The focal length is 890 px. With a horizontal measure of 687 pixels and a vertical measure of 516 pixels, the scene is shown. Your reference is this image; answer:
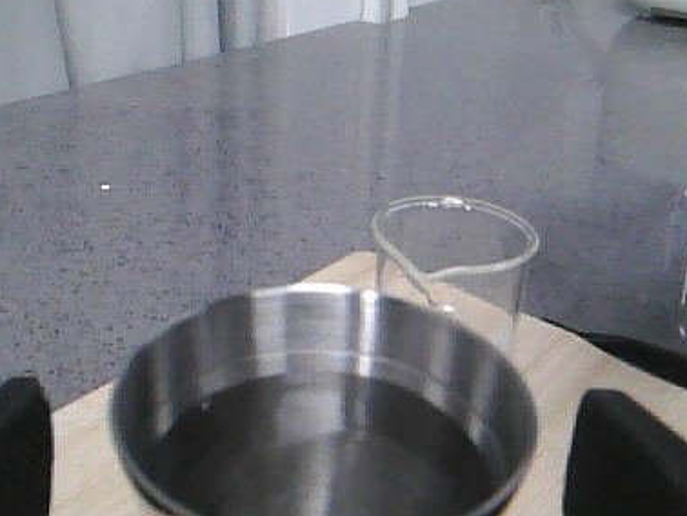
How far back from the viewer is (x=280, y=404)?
130 millimetres

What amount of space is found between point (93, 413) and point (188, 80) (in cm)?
43.7

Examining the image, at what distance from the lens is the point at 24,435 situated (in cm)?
10.1

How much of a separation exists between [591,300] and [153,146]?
282 millimetres

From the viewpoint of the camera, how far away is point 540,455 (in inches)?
10.98

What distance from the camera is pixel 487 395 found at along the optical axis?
115 millimetres

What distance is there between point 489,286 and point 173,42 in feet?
1.669

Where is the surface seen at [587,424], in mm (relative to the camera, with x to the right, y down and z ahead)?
(29, 20, 111)

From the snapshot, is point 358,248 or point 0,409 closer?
point 0,409

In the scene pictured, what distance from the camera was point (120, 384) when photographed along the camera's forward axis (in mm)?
107

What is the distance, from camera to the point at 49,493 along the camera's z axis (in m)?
0.112

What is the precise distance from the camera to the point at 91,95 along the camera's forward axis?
2.074 ft

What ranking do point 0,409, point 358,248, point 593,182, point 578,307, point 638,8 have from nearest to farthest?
point 0,409 < point 578,307 < point 358,248 < point 593,182 < point 638,8

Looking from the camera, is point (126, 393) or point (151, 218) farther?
point (151, 218)

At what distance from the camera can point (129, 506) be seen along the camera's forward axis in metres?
0.250

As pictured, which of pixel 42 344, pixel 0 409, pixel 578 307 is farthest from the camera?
pixel 578 307

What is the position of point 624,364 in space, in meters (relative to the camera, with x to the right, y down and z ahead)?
(0.099, 0.037, 0.326)

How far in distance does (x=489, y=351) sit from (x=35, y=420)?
0.056 meters

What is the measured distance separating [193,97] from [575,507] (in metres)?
0.561

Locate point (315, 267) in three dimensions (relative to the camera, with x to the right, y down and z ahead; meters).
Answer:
(-0.013, 0.005, 0.415)

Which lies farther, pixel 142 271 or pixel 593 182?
pixel 593 182

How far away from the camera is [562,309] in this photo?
39.4cm
